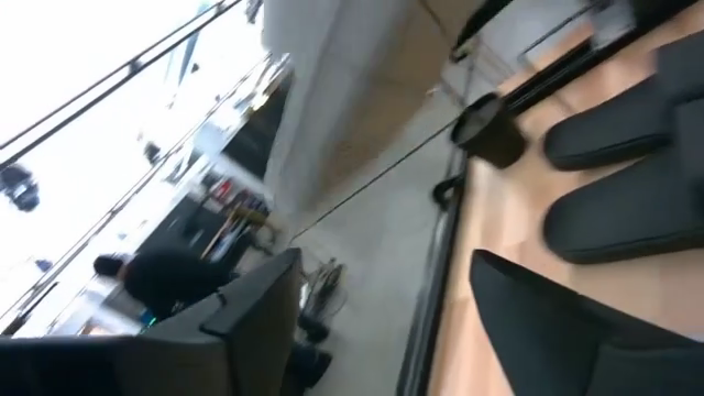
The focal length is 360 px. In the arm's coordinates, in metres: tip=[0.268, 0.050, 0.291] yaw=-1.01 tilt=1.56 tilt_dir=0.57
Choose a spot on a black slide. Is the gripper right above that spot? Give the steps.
Black slide: pixel (614, 132)
Where the gripper would land: below the image
Error right in the image ~ 0.187 m
Error up in the image ~ 0.323 m
Image right, in the arm's axes = (cos(yaw), sin(yaw)) = (cos(-1.01), sin(-1.01)) = (0.532, -0.847)
Image up, in the arm's axes = (-sin(yaw), cos(yaw)) = (0.847, 0.532)
Move = error right * image right + error up * image up = 0.187 * (0.532, -0.847) + 0.323 * (0.847, 0.532) = (0.373, 0.013) m
New position = tip + move = (0.268, 0.050) + (0.373, 0.013) = (0.641, 0.063) m
Length of the move = sqrt(0.373**2 + 0.013**2) = 0.373 m
Lined up (within 0.02 m)? 0.373 >= 0.02, so no
